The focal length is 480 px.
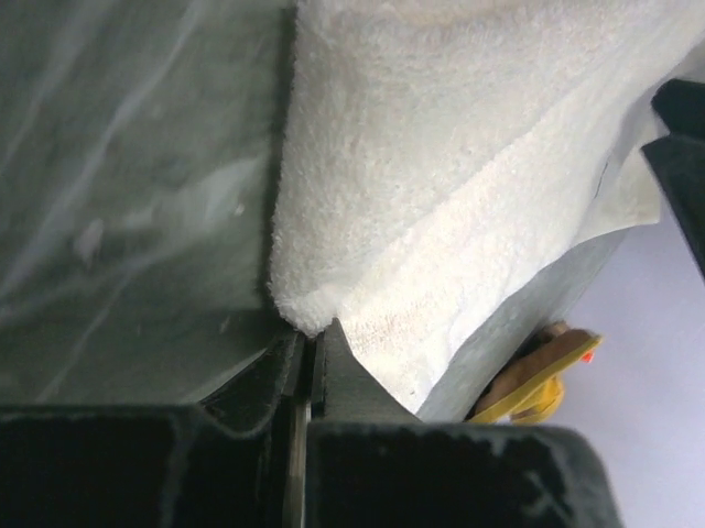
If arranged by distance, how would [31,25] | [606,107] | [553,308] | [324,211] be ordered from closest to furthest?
1. [31,25]
2. [324,211]
3. [606,107]
4. [553,308]

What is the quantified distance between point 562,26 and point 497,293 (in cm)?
13.5

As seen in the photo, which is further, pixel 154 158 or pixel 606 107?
pixel 606 107

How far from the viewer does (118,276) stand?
92 millimetres

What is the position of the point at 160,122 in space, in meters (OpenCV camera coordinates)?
(-0.033, -0.024, 0.081)

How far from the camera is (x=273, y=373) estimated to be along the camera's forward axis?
0.308 ft

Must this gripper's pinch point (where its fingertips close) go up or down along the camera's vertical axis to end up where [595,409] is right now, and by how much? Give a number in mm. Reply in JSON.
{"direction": "down", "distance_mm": 207}

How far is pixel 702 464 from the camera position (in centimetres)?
66.8

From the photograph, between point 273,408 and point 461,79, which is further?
point 461,79

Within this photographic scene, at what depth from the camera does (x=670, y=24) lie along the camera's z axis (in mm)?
210

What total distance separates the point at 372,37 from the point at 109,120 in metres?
0.051

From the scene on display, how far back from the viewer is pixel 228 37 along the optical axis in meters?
0.081

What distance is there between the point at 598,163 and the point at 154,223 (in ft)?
0.786

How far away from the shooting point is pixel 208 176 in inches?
3.73

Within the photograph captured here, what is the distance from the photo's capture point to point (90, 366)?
9.9cm

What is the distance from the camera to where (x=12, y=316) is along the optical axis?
0.263ft

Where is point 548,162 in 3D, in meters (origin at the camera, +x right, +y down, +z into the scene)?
(0.083, -0.043, 0.205)

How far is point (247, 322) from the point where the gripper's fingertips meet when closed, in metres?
0.024

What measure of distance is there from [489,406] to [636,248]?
36.7 cm

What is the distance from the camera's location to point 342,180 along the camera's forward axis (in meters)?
0.110

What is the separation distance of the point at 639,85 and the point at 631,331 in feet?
1.892

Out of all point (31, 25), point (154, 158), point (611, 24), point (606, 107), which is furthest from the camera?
point (606, 107)

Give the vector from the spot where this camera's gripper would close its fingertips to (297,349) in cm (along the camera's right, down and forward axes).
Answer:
(-0.1, 0.2, -3.7)

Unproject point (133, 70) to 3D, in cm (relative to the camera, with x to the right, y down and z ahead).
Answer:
(-3.4, -3.0, 7.3)

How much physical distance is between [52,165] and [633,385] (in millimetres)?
815

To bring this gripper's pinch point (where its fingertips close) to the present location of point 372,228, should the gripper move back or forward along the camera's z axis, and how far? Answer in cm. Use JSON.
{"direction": "back", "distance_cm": 2.6}
